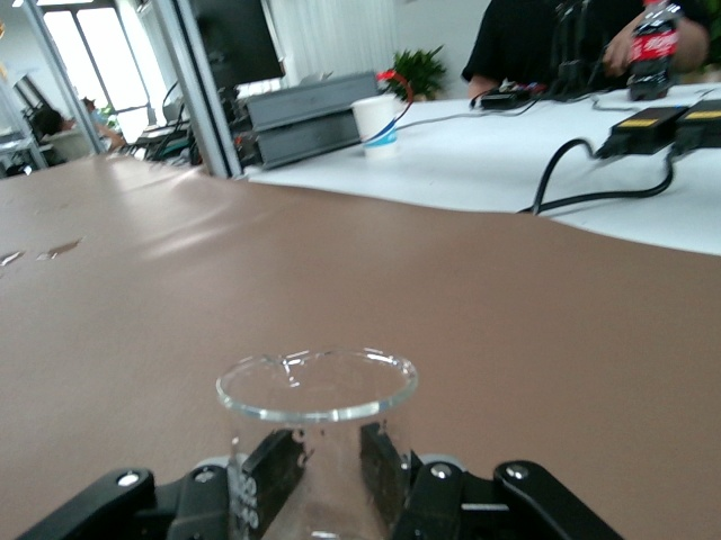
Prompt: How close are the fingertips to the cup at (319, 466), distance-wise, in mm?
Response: 56 millimeters, roughly.

